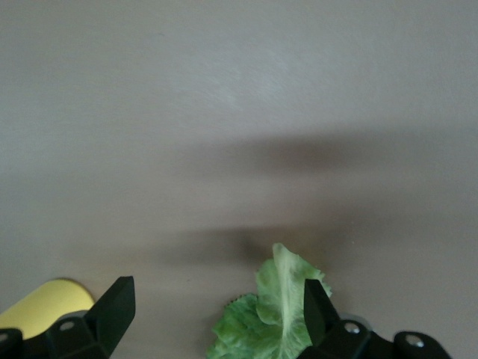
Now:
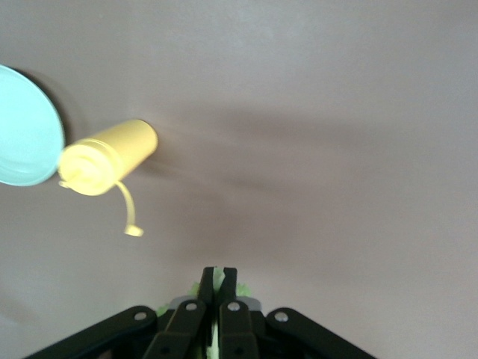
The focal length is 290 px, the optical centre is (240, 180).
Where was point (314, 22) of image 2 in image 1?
[304, 59]
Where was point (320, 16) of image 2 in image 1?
[311, 46]
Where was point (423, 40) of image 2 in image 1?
out of view
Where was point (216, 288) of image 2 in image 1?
on the gripper
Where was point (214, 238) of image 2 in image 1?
out of view
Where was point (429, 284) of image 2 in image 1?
out of view
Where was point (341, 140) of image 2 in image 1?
[416, 258]
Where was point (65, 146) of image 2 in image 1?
out of view
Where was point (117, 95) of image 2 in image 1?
[21, 246]
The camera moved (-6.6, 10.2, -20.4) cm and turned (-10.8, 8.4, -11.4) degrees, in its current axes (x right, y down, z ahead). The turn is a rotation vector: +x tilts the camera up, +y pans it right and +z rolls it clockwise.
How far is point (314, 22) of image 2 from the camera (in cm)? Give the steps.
Same point in image 1: (304, 59)
Lens distortion: small
Corrected for the turn = (304, 59) rotated by (10.8, -8.4, 11.4) degrees = (294, 6)
Shift in x = 294 - 314 = -20 px
Pixels from centre = 294 - 240 = 54 px
Depth = (focal length * move right - pixels from centre * move ahead) / shift = (290 * (-6.6) - 54 * (-20.4)) / (-20) = (-1914 - (-1101.6)) / (-20) = -812.4 / (-20) = 40.6 cm
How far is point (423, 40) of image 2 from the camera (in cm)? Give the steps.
Same point in image 1: out of view, so can't triangulate
Depth: about 39.6 cm
